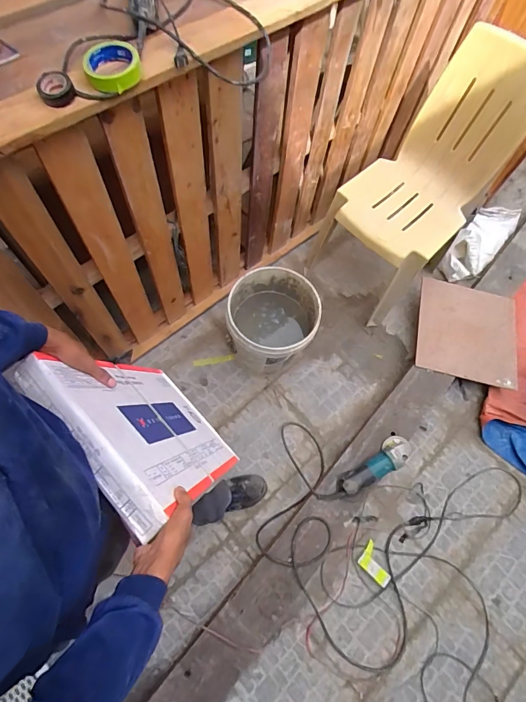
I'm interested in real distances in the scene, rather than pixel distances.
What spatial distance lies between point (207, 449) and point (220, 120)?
774 millimetres

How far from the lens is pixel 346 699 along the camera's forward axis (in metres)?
1.17

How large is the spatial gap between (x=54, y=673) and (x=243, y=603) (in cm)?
90.1

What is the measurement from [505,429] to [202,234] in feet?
4.29

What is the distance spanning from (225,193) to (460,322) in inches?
41.67

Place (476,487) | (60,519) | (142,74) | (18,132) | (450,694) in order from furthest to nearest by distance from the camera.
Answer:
(476,487) > (450,694) > (142,74) > (18,132) > (60,519)

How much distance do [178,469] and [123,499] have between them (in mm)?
136

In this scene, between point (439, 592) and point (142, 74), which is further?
point (439, 592)

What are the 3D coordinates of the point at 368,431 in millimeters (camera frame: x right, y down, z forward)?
(369, 282, 1393)

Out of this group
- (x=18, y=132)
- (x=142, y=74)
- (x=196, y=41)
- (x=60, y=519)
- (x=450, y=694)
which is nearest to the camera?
(x=60, y=519)

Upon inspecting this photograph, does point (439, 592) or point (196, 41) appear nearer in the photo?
point (196, 41)

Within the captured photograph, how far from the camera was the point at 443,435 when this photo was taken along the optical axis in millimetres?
1496

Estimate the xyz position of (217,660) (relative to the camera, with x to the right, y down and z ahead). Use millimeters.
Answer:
(-125, 850, 1093)

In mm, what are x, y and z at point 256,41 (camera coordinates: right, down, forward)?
(-14, -645, 829)

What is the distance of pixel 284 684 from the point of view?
3.856 ft

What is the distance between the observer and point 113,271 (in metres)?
1.10

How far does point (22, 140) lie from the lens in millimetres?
638

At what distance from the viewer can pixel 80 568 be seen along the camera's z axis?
0.45m

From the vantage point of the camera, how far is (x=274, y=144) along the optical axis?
47.23 inches

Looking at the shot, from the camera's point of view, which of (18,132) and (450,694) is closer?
(18,132)

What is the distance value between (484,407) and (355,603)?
0.84 metres

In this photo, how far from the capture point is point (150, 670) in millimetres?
1148

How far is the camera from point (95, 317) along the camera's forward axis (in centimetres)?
118.4
